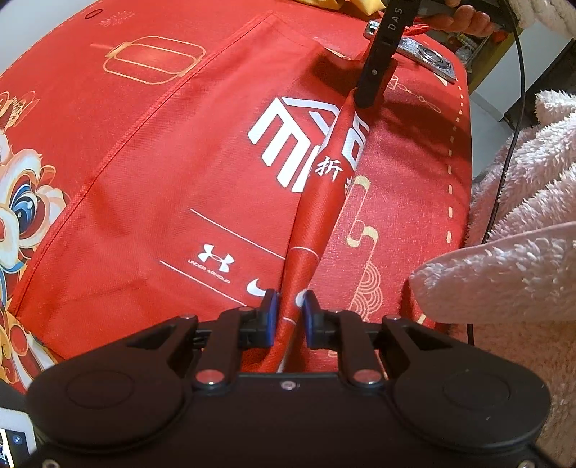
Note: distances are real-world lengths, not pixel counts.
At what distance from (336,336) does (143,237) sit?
5.14 inches

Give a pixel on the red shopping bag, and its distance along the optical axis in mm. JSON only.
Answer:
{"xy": [187, 187], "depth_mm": 174}

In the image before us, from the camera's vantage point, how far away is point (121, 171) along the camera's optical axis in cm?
17.0

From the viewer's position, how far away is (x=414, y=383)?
0.053 metres

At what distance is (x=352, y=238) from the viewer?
180mm

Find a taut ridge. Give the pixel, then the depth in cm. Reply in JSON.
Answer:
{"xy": [320, 215], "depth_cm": 17.4}

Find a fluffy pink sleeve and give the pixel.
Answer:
[504,273]

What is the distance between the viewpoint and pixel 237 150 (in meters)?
0.190

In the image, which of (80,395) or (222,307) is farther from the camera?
(222,307)

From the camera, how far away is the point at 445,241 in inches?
7.67

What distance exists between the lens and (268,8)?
0.300 metres

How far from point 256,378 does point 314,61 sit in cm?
29.7

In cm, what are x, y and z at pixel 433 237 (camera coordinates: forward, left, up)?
(19.3, -11.8, 0.1)

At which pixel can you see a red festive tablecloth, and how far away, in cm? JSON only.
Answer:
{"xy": [413, 201], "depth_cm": 20.2}

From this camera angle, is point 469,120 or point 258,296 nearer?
point 258,296

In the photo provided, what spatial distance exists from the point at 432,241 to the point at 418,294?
5.3 centimetres

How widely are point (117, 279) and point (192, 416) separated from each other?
13.2 centimetres

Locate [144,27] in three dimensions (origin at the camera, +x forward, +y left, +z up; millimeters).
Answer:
(252, 198, 296)

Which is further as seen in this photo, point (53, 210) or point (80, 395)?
point (53, 210)

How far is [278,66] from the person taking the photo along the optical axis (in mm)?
235

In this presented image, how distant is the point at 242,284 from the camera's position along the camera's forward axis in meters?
0.159
